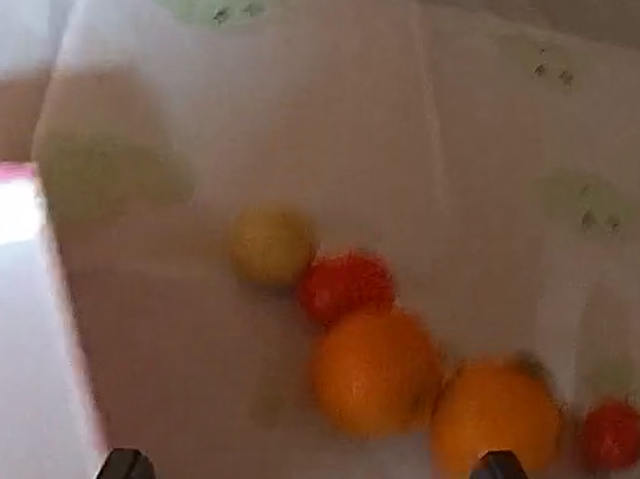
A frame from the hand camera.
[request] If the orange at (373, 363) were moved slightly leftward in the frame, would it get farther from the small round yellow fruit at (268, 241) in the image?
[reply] No.
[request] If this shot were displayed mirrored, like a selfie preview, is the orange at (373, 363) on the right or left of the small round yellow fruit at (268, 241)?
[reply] Left.
